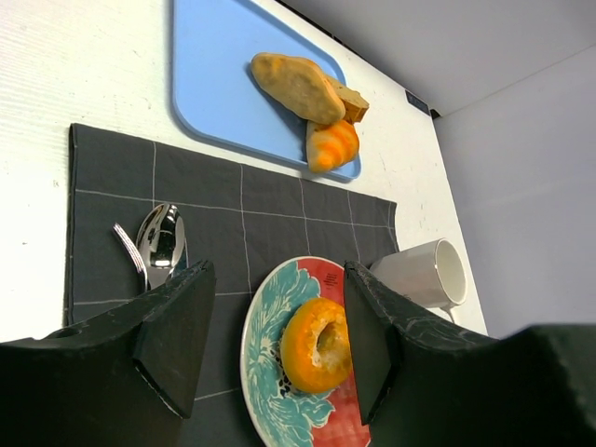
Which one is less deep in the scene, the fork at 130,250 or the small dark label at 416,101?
The fork
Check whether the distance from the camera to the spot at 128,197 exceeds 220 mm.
Yep
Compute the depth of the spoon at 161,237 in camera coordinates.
Around 30.1 cm
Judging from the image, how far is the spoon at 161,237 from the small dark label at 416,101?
Around 73.8 cm
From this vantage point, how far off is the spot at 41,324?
Around 24.8 cm
